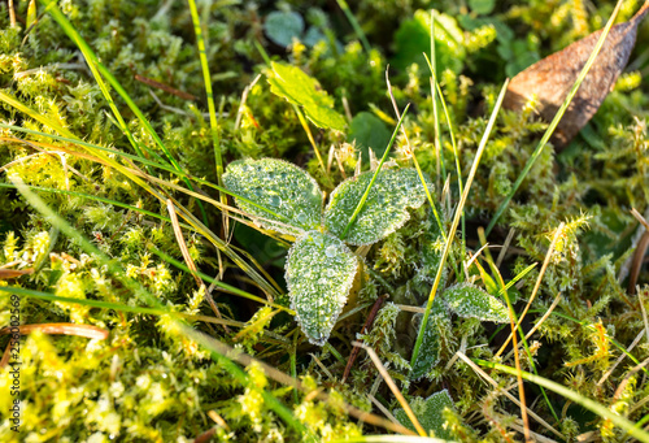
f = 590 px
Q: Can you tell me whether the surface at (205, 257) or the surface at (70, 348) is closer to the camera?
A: the surface at (70, 348)
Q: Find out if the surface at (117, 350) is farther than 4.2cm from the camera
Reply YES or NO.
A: YES
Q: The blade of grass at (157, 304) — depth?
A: 8.8cm
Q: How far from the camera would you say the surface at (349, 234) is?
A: 10.3cm
